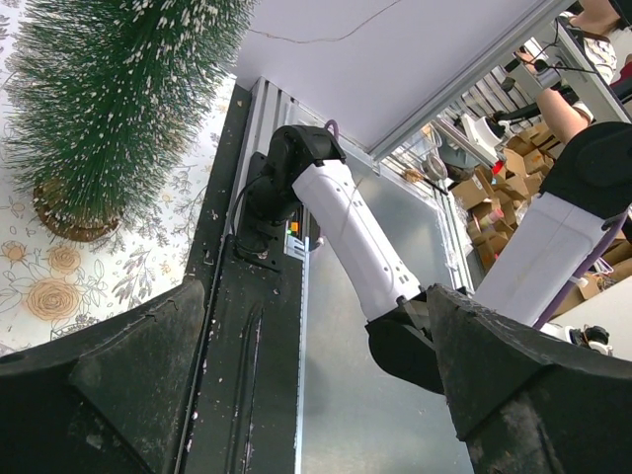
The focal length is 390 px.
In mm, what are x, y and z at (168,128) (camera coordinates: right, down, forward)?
(-90, -67, 231)

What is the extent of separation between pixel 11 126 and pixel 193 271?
23.6 cm

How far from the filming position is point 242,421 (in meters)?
0.399

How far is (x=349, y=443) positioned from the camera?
466 mm

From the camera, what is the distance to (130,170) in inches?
10.38

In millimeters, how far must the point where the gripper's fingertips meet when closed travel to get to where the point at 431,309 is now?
45

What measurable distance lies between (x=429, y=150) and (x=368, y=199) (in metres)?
0.382

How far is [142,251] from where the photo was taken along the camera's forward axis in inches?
16.53

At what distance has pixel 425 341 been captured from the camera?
1.247 ft

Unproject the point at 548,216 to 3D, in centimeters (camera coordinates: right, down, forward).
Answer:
(18.8, -1.9, 31.0)

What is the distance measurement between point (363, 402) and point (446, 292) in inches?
17.07

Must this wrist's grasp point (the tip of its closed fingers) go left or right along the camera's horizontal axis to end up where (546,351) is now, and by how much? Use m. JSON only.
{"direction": "right", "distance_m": 0.050}

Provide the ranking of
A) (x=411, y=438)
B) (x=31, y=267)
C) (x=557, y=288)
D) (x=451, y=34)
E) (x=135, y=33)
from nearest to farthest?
(x=135, y=33)
(x=557, y=288)
(x=31, y=267)
(x=411, y=438)
(x=451, y=34)

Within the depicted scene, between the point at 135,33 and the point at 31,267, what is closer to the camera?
the point at 135,33

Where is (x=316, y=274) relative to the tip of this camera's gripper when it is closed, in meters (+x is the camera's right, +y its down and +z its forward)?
(0.001, 0.030, 0.423)

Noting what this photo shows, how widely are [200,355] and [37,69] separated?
0.296 meters

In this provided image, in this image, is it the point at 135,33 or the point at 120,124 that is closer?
the point at 135,33

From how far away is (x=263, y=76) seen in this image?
73.9 centimetres

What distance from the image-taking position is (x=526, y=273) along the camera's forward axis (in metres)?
0.331

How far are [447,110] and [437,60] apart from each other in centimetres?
69.7

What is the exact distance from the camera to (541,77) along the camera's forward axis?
83.1 cm

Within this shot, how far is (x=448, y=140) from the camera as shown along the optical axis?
1.303m

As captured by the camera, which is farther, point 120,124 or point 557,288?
point 557,288

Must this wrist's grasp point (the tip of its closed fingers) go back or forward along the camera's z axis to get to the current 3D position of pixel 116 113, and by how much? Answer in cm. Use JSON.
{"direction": "forward", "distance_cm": 5.8}

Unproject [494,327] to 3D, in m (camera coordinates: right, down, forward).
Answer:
(0.044, 0.022, 0.096)

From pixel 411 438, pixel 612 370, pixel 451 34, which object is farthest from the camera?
pixel 451 34

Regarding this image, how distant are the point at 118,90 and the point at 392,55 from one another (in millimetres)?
618
